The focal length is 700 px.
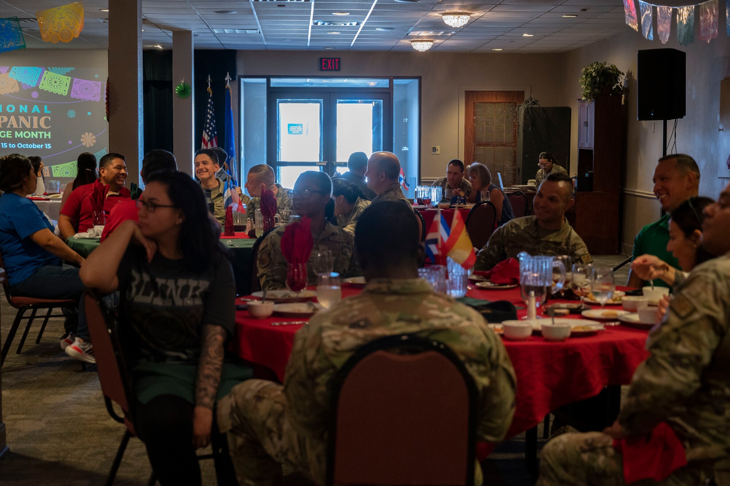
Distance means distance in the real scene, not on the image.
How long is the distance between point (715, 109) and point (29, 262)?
718 centimetres

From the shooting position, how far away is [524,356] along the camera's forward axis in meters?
2.07

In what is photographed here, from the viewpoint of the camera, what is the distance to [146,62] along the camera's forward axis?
519 inches

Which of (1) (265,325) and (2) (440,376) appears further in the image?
(1) (265,325)

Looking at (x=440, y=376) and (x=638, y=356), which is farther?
(x=638, y=356)

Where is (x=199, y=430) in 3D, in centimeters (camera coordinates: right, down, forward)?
(-51, 58, 213)

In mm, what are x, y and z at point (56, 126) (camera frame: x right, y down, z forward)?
(-5815, -2191, 13094)

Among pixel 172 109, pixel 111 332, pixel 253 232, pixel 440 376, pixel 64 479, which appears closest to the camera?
pixel 440 376

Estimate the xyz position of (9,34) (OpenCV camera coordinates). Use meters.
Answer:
(-4.87, -2.86, 9.53)

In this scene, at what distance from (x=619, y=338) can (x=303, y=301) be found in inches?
46.1

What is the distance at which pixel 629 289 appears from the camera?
314 cm

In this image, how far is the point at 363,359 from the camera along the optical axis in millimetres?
1483

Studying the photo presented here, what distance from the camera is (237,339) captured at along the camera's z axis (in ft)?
7.87

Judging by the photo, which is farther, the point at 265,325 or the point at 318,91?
the point at 318,91

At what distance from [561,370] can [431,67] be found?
11895 mm

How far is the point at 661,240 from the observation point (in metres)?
3.33

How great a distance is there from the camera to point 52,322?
6.05 m

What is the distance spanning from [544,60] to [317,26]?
5102 mm

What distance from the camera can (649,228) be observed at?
3.43 metres

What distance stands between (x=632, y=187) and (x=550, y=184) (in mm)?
7672

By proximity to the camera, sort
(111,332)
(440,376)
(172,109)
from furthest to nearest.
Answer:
(172,109), (111,332), (440,376)

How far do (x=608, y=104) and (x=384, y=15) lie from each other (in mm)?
3712

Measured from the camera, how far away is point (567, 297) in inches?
112
